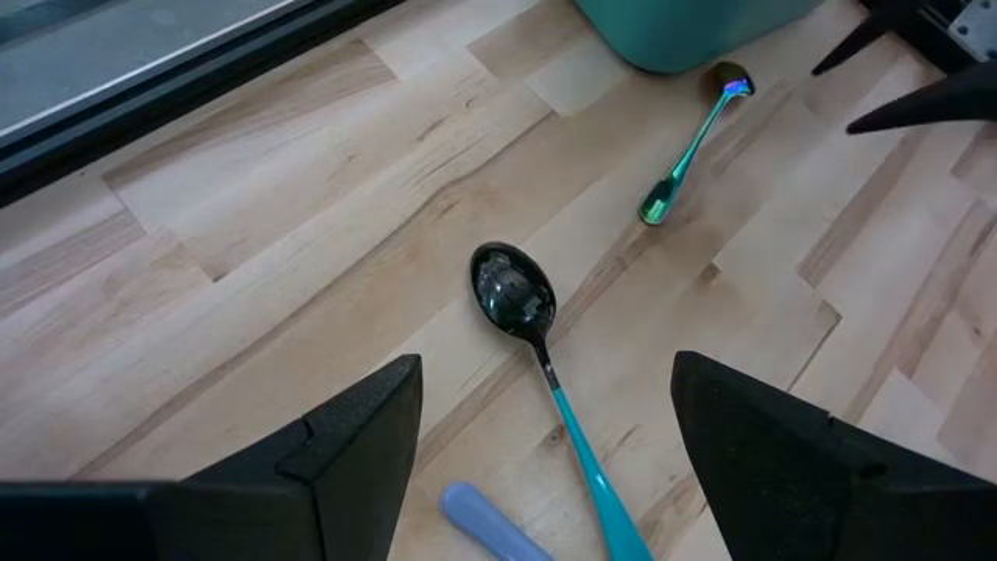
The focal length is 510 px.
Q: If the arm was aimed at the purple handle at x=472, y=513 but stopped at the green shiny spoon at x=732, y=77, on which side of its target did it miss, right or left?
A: Right.
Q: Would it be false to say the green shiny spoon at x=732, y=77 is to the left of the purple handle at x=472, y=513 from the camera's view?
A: Yes.
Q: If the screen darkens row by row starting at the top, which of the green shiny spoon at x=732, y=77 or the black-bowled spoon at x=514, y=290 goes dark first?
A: The green shiny spoon.
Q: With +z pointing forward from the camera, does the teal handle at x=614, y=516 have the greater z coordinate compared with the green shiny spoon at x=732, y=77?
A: No.
